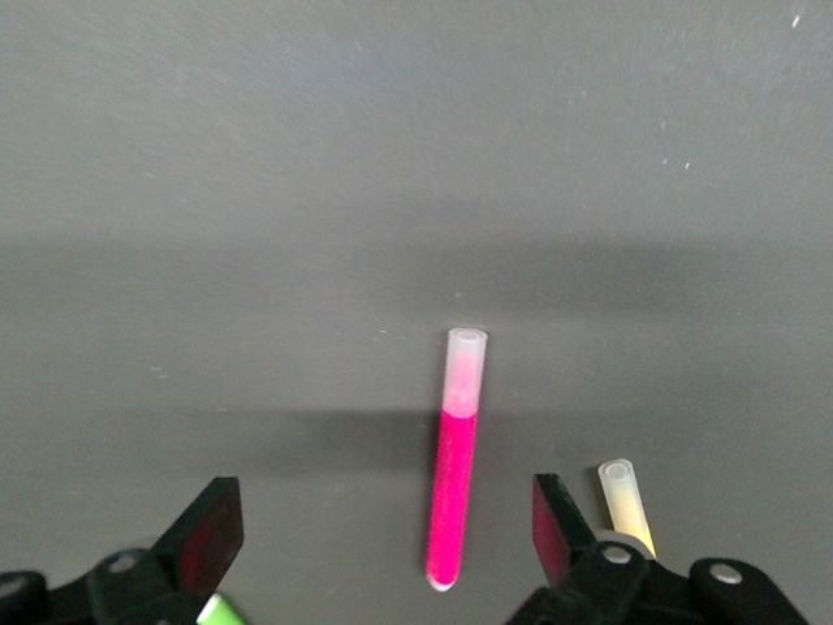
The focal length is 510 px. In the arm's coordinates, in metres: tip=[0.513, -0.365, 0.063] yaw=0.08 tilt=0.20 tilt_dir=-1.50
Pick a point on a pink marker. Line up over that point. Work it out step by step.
Pink marker: at (466, 344)
Where the gripper would land: (397, 413)
Gap right in the image ≈ 0.031 m
Gap up in the image ≈ 0.035 m
Image right, in the arm's axes = (cos(yaw), sin(yaw)) = (cos(0.08), sin(0.08)) = (0.997, 0.080)
Image up, in the arm's axes = (-sin(yaw), cos(yaw)) = (-0.080, 0.997)
Move = gap right · image right + gap up · image up = 0.031 · (0.997, 0.080) + 0.035 · (-0.080, 0.997) = (0.028, 0.037) m
New position = tip + move = (0.513, -0.365) + (0.028, 0.037) = (0.541, -0.328) m
Length of the move = √(0.028² + 0.037²) = 0.046 m
Lined up before moving (within 0.02 m)? 0.046 ≥ 0.02, so no
